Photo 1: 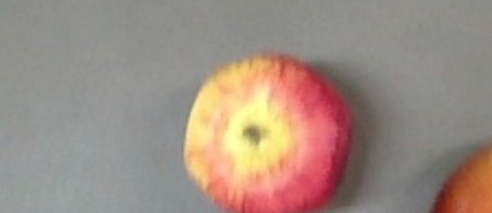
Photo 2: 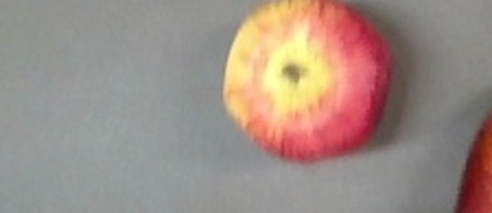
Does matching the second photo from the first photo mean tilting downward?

yes

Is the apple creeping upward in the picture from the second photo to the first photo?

no

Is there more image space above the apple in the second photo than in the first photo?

no

